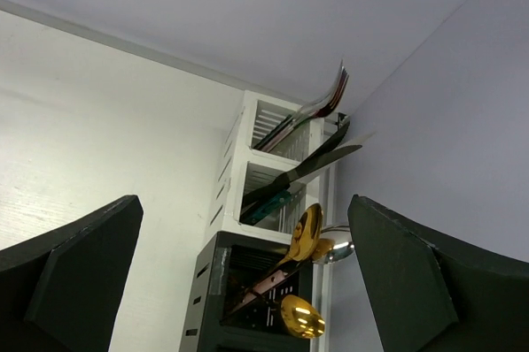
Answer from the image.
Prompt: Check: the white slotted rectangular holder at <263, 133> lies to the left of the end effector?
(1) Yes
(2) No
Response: 2

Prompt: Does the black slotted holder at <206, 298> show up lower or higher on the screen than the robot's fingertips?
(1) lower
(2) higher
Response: 1

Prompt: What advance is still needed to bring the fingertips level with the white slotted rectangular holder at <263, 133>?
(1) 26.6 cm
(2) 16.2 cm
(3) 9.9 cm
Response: 1

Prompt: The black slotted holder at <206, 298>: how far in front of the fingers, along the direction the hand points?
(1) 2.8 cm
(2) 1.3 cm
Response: 1

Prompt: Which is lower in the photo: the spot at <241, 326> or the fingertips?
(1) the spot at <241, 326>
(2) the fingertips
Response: 1

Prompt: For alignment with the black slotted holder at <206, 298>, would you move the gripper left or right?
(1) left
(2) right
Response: 1

